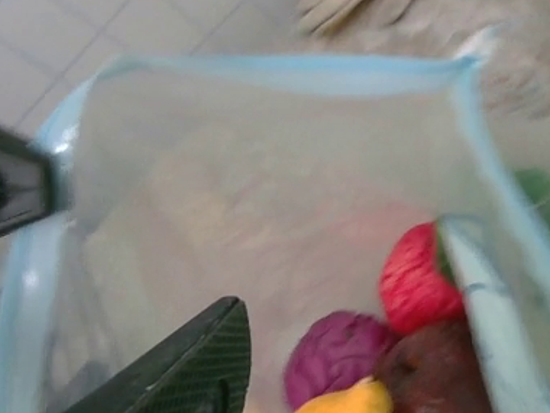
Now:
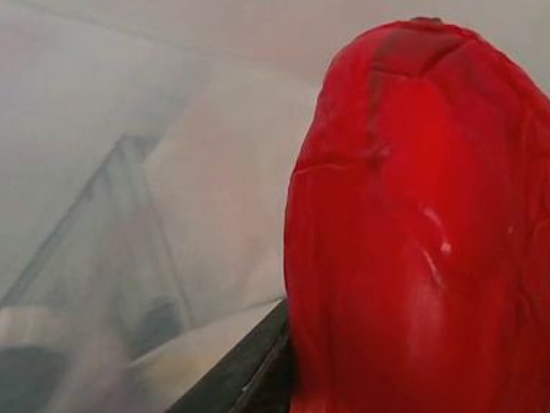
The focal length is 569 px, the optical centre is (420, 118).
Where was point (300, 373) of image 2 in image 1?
on the gripper
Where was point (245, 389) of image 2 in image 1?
on the gripper
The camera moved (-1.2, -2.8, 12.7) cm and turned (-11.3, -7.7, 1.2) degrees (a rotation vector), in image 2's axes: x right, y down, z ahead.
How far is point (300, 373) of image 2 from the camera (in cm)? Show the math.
In image 1: it moves with the camera, so can't triangulate
Depth by eye ~ 7.9 cm
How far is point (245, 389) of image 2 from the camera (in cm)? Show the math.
In image 1: it moves with the camera, so can't triangulate
Depth by eye ~ 6.5 cm
